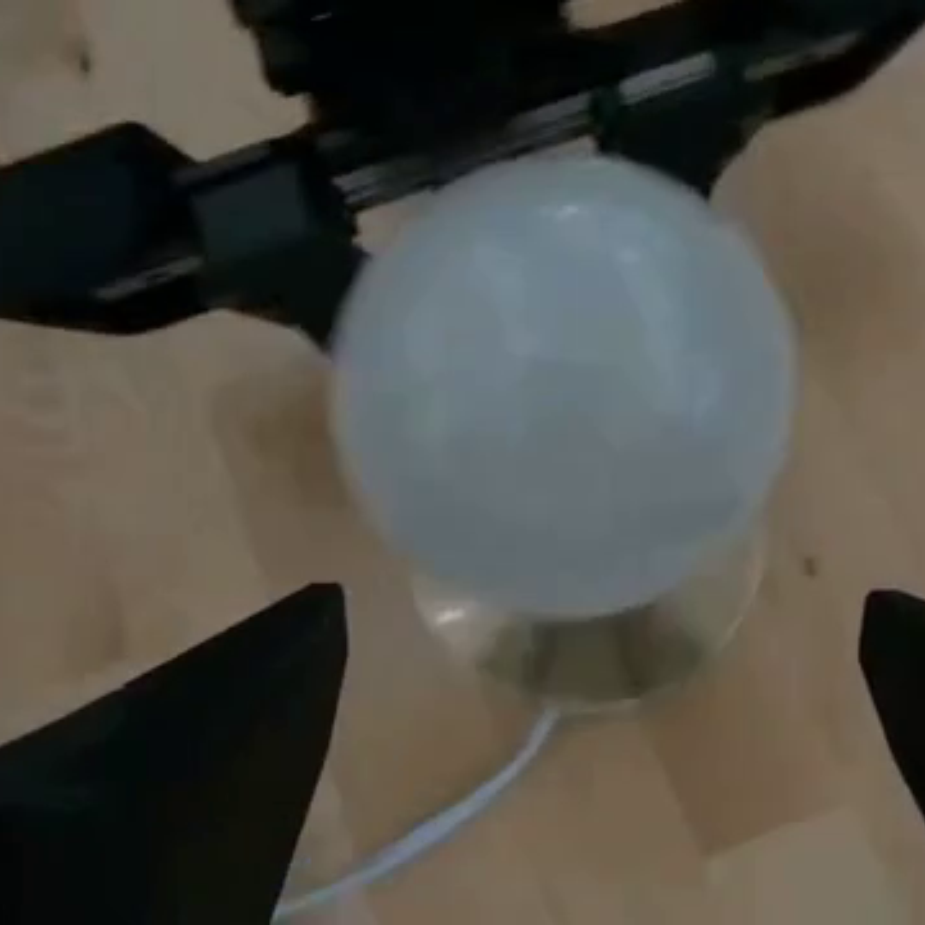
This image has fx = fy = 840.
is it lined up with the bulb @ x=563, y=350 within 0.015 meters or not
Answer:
No.
